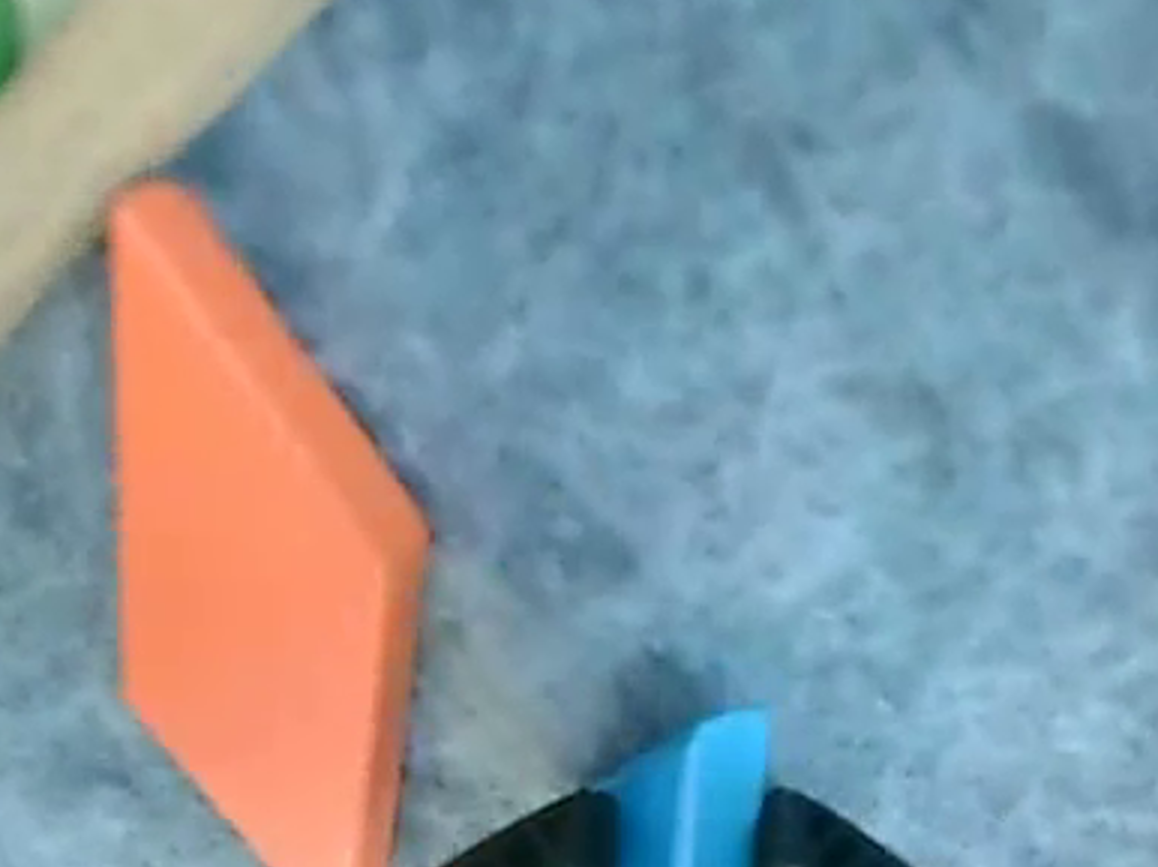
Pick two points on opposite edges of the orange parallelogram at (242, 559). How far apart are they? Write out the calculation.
True size ≈ 2.6 cm
Opposite edges: (119, 562), (428, 555)
Size in pixels = √((428 − 119)² + (562 − 555)²) = 309 px
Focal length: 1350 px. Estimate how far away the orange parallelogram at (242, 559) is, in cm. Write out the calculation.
Depth = focal length × true size ÷ size in pixels = 1350 × 2.6 ÷ 309 = 11.4 cm
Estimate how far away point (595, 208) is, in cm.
10.4
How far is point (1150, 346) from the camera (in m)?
0.10
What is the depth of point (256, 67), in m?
0.10
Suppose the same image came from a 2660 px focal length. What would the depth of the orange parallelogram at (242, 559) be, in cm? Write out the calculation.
Depth = focal length × true size ÷ size in pixels = 2660 × 2.6 ÷ 309 = 22.4 cm
